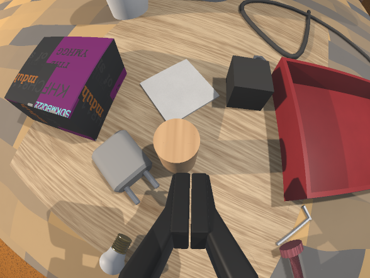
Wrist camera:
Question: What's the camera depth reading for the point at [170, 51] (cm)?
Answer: Approximately 19.5 cm.

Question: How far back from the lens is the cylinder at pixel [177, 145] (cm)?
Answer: Approximately 11.5 cm.

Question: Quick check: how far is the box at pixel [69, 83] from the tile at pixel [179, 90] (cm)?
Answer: Approximately 9.5 cm.

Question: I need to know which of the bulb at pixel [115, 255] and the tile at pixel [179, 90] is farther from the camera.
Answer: The tile.

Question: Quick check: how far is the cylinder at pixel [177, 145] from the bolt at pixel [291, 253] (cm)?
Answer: Approximately 11.7 cm.

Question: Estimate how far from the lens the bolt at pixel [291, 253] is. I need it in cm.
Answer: Approximately 11.2 cm.

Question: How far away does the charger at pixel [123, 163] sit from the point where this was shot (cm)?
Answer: Approximately 13.5 cm.

